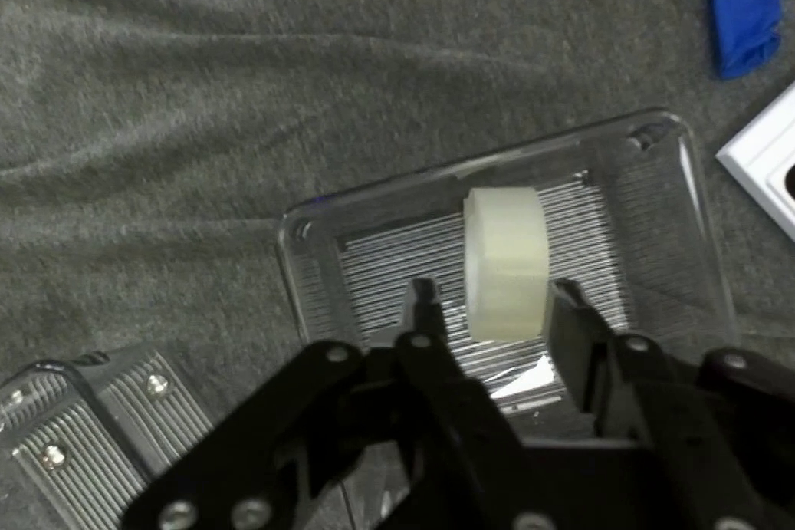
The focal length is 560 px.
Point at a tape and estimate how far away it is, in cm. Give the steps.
Location: (507, 261)
Edge pixels: (506, 187), (506, 340)
Size in pixels = 340 - 187 = 153 px
Physical size: about 5.2 cm
Depth = focal length * physical size / size in pixels = 560 * 5.2 / 153 = 19.0 cm
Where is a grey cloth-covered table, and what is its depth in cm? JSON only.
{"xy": [137, 115], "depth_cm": 22.5}
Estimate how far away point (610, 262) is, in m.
0.22
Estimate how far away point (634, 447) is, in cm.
9.9
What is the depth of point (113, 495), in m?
0.24
